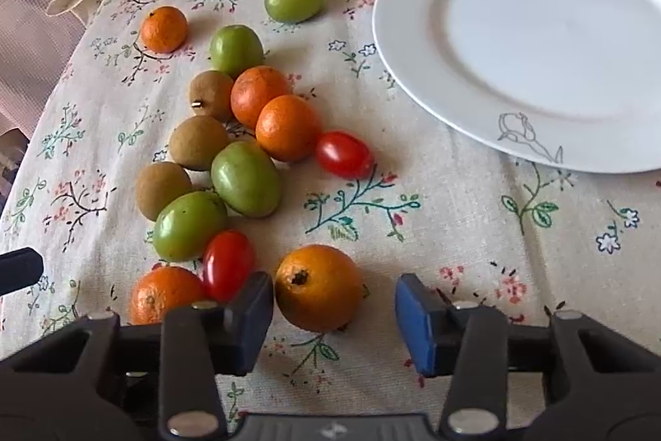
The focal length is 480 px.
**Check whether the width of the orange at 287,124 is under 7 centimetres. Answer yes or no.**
Yes.

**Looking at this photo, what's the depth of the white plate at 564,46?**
Roughly 22.0 centimetres from the viewpoint.

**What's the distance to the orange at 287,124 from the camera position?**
About 21.0 centimetres.

